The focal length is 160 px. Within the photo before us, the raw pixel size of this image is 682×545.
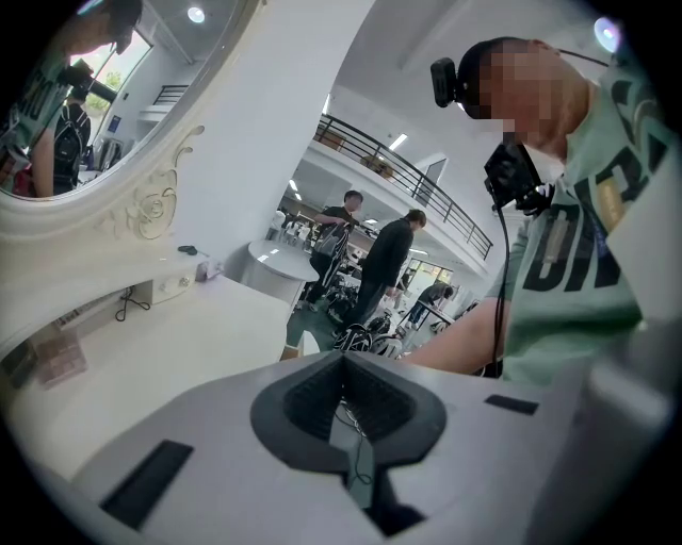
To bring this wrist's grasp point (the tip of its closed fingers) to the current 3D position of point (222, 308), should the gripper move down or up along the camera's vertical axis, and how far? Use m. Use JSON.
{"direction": "down", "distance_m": 0.042}

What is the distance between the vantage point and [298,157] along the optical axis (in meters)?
1.405

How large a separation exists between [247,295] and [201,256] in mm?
194

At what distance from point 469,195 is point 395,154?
113.52 inches

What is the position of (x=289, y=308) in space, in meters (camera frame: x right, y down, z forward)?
(-0.187, 0.129, 0.567)

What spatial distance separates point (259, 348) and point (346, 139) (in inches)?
177.70

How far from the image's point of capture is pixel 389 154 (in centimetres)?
353.9

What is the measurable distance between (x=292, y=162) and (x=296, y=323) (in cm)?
183.3

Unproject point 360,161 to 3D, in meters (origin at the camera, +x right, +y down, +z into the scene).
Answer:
(0.506, -2.807, 3.535)

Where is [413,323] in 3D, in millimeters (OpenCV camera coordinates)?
(1732, 1183, 3510)

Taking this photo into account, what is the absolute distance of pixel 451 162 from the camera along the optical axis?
3.755m

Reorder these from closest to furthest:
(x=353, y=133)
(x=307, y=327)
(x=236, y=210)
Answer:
(x=236, y=210) < (x=307, y=327) < (x=353, y=133)

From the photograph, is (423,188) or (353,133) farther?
(423,188)

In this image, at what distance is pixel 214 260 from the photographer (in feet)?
1.516

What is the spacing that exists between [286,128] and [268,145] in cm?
21.7

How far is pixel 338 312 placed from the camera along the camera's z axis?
241.5cm

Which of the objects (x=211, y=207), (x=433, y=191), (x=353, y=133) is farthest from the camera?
(x=433, y=191)

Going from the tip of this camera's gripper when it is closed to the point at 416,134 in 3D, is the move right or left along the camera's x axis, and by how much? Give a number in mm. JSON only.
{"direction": "right", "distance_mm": 2274}

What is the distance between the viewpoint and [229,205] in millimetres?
631

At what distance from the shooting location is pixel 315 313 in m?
2.468

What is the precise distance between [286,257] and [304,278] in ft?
1.344

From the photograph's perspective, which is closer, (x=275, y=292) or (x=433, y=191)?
(x=275, y=292)

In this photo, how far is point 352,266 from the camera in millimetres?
4052

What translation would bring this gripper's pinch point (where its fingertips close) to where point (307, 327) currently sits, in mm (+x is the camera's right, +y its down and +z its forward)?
(-441, 660, 1915)

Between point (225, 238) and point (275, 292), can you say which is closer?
point (225, 238)

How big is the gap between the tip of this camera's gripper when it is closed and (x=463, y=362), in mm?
282

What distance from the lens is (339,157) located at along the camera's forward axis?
3117mm
